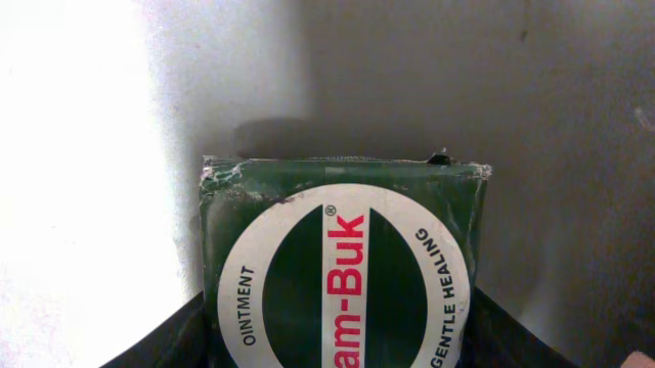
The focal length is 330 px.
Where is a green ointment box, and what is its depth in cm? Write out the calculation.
Position in the image: (342, 234)
Opposite edges: (204, 263), (476, 260)
Size in the image = √((476 − 204)² + (263 − 260)²) = 272 px
Real size ≈ 5.7 cm
Depth = focal length × real size / size in the image = 330 × 5.7 / 272 = 6.9 cm
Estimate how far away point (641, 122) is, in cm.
9.0
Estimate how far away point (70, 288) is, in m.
0.094
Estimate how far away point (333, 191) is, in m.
0.067
